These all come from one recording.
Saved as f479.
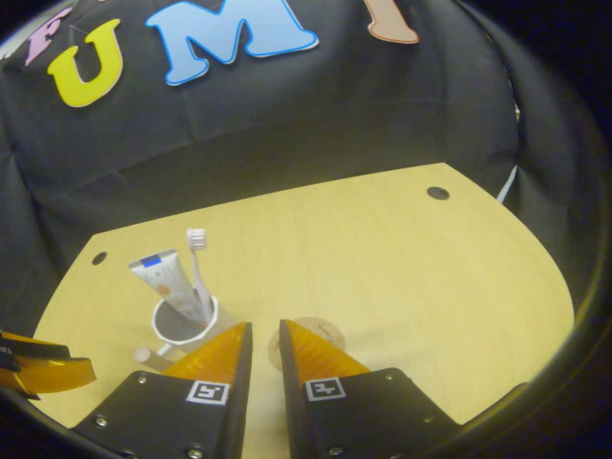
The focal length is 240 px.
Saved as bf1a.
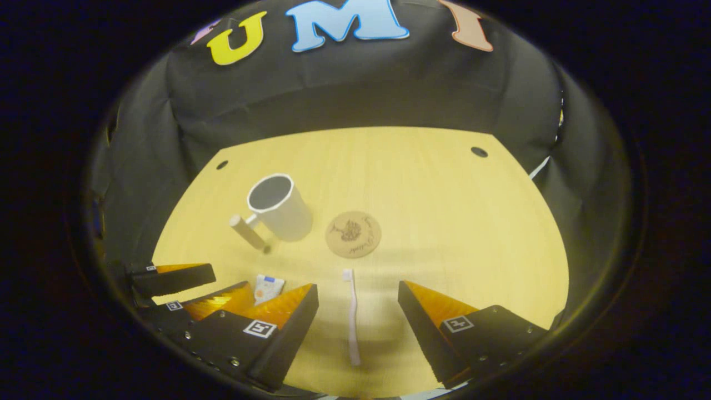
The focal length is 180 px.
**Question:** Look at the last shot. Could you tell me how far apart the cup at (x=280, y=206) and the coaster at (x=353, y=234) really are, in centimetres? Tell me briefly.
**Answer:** It comes to 12.6 centimeters.

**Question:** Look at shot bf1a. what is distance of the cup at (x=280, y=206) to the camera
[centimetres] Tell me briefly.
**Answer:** Approximately 21.6 centimeters.

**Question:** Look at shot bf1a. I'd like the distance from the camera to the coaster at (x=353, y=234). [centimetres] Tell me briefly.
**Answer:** 28.3 centimeters.

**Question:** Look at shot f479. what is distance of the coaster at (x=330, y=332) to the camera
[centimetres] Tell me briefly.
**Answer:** Depth: 25.0 centimeters.

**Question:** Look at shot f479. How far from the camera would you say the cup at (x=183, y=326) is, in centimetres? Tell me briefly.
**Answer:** The cup at (x=183, y=326) sits about 21.3 centimeters away.

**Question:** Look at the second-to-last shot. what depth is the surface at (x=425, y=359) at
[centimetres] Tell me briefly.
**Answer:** About 19.9 centimeters.

